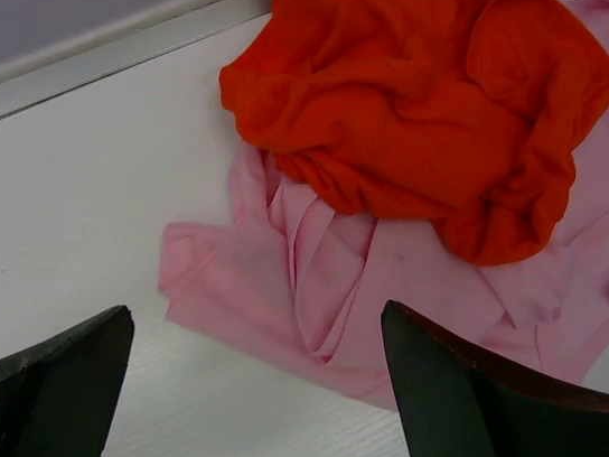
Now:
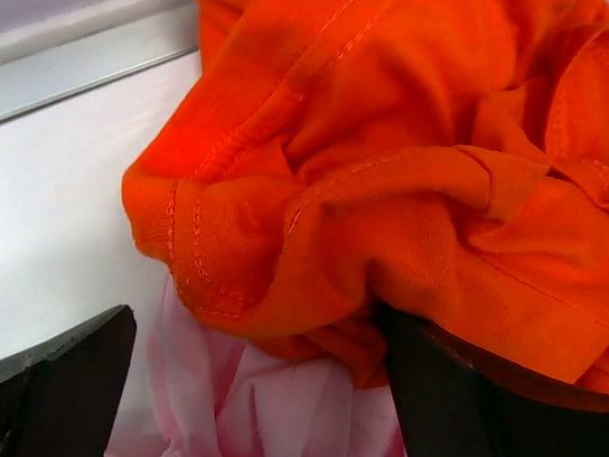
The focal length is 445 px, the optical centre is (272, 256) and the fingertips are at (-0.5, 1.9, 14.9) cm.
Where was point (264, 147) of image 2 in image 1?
[301, 63]
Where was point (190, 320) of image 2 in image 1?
[259, 157]
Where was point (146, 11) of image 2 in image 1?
out of view
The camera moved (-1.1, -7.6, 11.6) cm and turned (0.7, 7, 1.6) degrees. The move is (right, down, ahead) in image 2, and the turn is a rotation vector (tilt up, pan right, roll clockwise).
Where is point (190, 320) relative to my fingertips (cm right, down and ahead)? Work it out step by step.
In image 1: (259, 157)
Lens distortion: small
Corrected for the turn = (259, 157) rotated by (-0.7, -7, -1.6) degrees = (202, 163)
Disparity in y = 163 - 320 = -157 px
Pixels from centre = 163 - 256 = -93 px
Depth = (focal length * move down - pixels from centre * move ahead) / disparity = (445 * (-7.6) - (-93) * 11.6) / (-157) = (-3382 - (-1078.8)) / (-157) = -2303.2 / (-157) = 14.7 cm
Right of the camera = (x - centre x) * depth / focal length = (190 - 272) * 14.7 / 445 = -2.7 cm
Down from the camera = (y - centre y) * depth / focal length = (320 - 256) * 14.7 / 445 = 2.1 cm
From the fingertips = (right, down, depth) - fingertips = (-2.7, 2.1, 14.7) - (-0.5, 1.9, 14.9) = (-2.2, 0.2, -0.2) cm
Between the fingers? maybe
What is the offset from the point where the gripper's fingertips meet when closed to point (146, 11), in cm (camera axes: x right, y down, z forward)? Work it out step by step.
In image 1: out of view, so can't triangulate
Depth ~ 16.8 cm
Right of the camera ~ -4.8 cm
Down from the camera ~ -9.4 cm
From the fingertips = (right, down, depth) - fingertips = (-4.8, -9.4, 16.8) - (-0.5, 1.9, 14.9) = (-4.3, -11.3, 1.9) cm
Between the fingers? no
